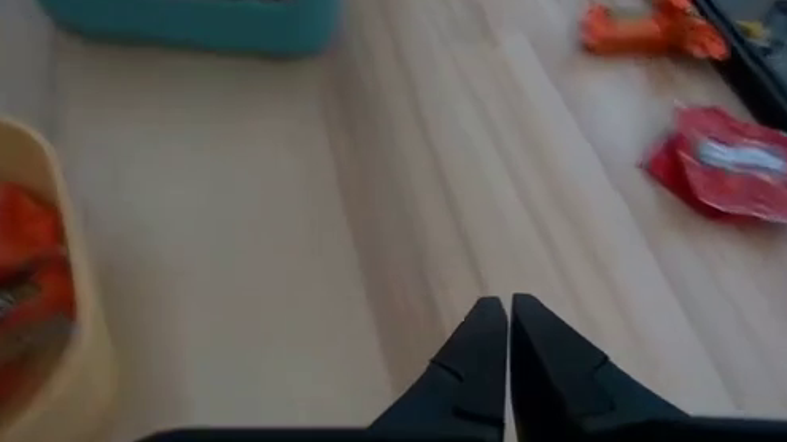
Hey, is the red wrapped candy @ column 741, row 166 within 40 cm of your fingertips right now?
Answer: Yes.
